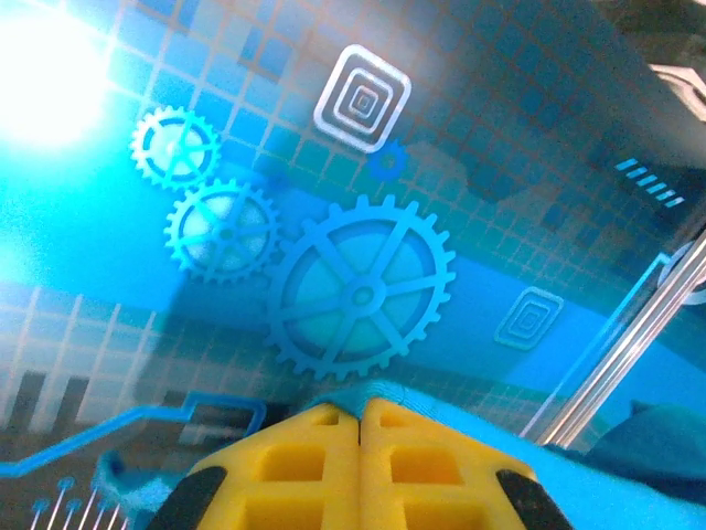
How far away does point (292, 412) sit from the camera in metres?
0.64

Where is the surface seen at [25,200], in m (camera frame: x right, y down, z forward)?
(-0.299, -0.058, 0.388)

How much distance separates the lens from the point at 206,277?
0.49 meters

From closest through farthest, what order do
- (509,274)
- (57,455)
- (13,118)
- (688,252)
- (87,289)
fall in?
(13,118) < (87,289) < (57,455) < (509,274) < (688,252)

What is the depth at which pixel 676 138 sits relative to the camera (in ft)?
2.14

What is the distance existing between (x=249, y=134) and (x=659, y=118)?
588 mm

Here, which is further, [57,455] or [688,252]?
[688,252]

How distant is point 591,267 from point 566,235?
0.10 meters

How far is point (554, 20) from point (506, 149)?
15.1 cm

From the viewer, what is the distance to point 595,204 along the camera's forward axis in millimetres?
659

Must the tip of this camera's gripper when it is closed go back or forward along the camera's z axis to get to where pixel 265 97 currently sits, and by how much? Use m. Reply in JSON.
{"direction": "forward", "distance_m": 0.328}

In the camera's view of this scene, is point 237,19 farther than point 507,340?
No

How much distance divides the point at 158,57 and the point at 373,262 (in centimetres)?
32.7

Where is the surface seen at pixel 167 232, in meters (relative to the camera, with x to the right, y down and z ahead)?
(-0.195, -0.033, 0.448)

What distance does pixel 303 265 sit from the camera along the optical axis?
20.78 inches

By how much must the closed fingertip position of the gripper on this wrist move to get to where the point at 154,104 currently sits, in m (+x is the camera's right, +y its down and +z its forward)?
(-0.182, -0.180, 0.297)

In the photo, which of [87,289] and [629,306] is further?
[629,306]

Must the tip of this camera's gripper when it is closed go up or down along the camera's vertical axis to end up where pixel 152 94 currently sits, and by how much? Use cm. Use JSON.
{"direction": "up", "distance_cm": 18.8}

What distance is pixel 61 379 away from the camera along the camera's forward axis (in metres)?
0.48

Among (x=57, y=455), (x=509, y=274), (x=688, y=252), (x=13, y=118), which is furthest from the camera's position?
(x=688, y=252)

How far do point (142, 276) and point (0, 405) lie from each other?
216 millimetres

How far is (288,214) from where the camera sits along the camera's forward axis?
0.49 meters

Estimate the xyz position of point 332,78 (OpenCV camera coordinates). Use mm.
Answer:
(-21, -188, 435)

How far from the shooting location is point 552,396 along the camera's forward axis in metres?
0.87

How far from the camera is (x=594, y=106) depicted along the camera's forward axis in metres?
0.57

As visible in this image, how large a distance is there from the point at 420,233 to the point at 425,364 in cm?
23.9

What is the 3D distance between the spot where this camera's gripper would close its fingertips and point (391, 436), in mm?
21
